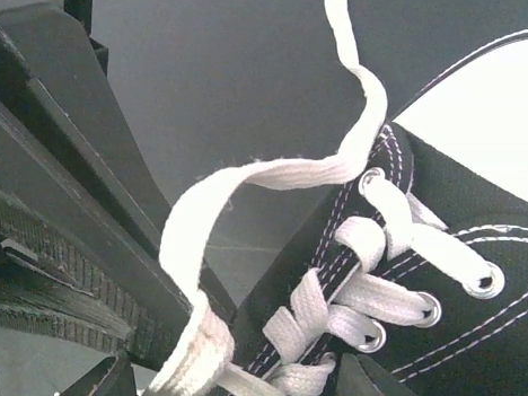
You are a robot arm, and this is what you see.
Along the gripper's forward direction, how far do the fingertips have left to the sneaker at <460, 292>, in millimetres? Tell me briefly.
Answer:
The approach depth from the fingertips to the sneaker at <460, 292> is about 23 mm.
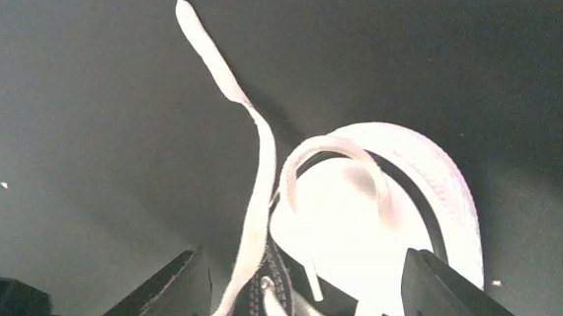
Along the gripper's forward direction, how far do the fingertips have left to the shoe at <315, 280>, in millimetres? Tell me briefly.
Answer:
The approach depth from the fingertips to the shoe at <315, 280> is about 27 mm.
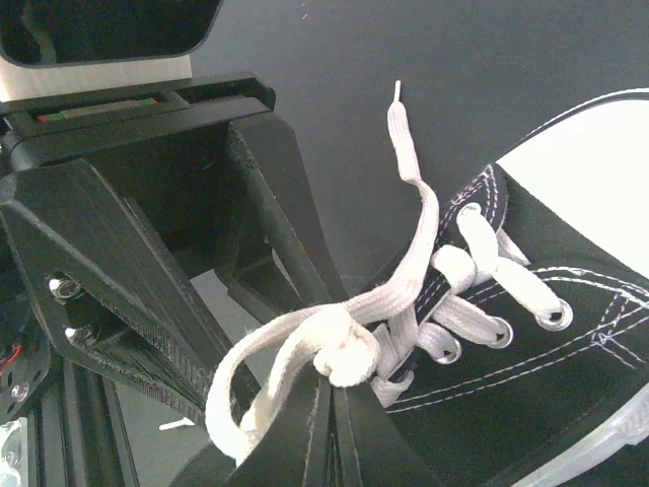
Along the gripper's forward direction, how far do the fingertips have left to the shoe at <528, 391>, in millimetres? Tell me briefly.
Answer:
The approach depth from the fingertips to the shoe at <528, 391> is about 12 mm.
